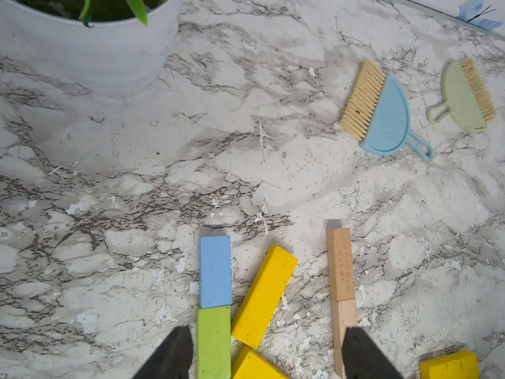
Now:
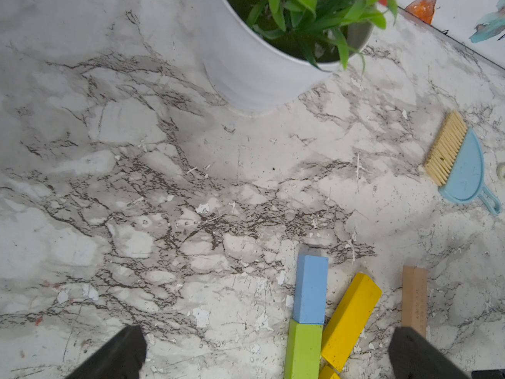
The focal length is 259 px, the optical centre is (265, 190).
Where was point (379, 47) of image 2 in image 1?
[273, 5]
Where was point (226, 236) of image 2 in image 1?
[108, 233]
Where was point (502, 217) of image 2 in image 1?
[437, 161]
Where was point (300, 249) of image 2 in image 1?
[200, 232]
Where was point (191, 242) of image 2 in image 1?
[65, 246]
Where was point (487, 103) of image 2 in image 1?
[409, 46]
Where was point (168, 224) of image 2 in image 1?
[34, 232]
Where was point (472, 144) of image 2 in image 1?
[394, 91]
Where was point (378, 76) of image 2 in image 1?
[275, 36]
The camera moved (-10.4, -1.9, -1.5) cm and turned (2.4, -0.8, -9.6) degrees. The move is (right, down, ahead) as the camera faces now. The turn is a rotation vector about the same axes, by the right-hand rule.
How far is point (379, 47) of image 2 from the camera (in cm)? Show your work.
Match in image 1: (273, 5)
Lens distortion: small, but non-square pixels can throw off triangulation
Estimated depth ≈ 35.1 cm
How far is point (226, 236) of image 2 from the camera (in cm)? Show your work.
Match in image 1: (108, 233)
Lens distortion: small
Without the rotation = (108, 233) rotated by (-2.4, 0.8, 9.6) degrees = (106, 217)
Shift in x = 106 − 226 = -120 px
Pixels from centre = 106 − 265 = -159 px
Depth = (focal length × move right − pixels from centre × move ahead) / shift = (259 × (-10.4) − (-159) × (-1.5)) / (-120) = (-2693.6 − 238.5) / (-120) = -2932.1 / (-120) = 24.4 cm
